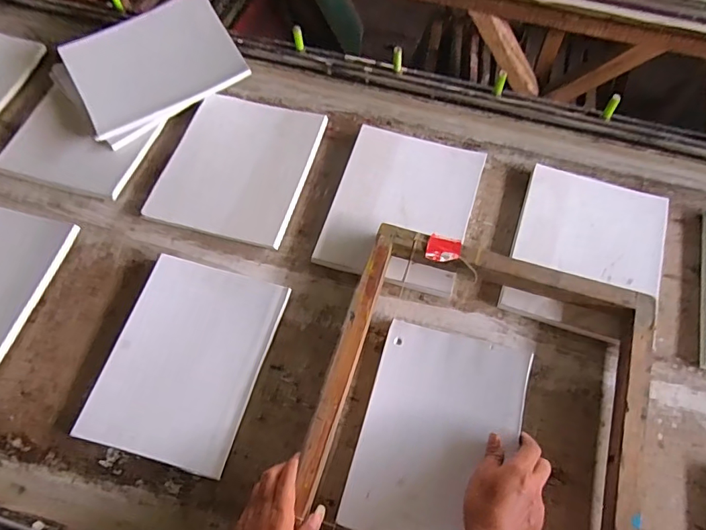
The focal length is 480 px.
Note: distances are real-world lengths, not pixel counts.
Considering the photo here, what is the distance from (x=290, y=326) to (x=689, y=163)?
70.5cm

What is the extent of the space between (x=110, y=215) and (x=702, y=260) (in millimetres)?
918

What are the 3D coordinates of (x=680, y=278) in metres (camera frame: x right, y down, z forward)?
(0.493, 0.020, 0.690)

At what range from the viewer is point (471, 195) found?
0.758 metres

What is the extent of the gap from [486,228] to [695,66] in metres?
1.125

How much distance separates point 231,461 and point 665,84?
165.7 cm

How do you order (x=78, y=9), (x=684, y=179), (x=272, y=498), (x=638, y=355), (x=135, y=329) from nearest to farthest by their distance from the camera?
(x=272, y=498), (x=638, y=355), (x=135, y=329), (x=684, y=179), (x=78, y=9)

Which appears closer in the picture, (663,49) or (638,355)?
(638,355)

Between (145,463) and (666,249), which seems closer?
(145,463)

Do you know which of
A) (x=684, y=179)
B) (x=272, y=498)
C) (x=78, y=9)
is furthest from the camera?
(x=78, y=9)

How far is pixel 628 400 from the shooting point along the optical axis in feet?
1.895

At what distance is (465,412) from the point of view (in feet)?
1.995

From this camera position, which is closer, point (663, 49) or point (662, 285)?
point (662, 285)

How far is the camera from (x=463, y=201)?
755 millimetres

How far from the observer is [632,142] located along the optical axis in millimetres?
793

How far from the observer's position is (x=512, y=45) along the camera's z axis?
3.636 feet

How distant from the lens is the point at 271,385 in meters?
0.652

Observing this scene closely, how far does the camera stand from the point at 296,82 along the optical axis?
2.947 ft

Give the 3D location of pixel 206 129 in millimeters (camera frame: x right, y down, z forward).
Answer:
(-247, -228, 830)

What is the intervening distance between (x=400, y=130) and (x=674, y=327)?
52.9 cm

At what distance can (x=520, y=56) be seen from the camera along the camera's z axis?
3.701ft

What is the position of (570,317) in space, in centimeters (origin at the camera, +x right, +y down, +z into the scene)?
(31.1, 7.5, 66.0)

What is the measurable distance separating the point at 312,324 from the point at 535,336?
1.050ft
